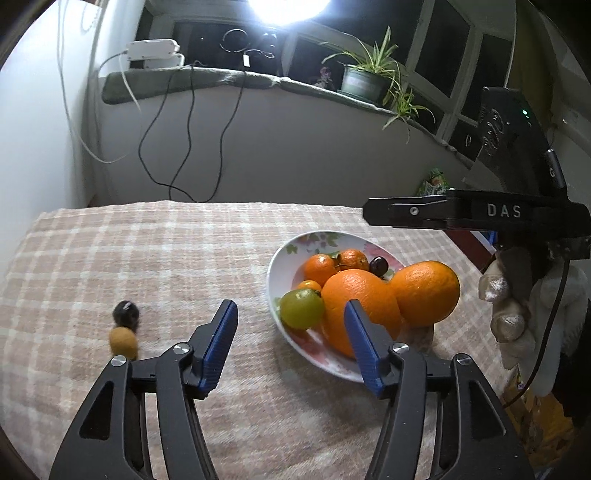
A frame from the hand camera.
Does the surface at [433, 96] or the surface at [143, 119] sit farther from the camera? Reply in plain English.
The more distant is the surface at [433, 96].

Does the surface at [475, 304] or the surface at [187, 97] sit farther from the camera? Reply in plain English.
The more distant is the surface at [187, 97].

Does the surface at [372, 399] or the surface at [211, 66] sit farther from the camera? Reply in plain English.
The more distant is the surface at [211, 66].

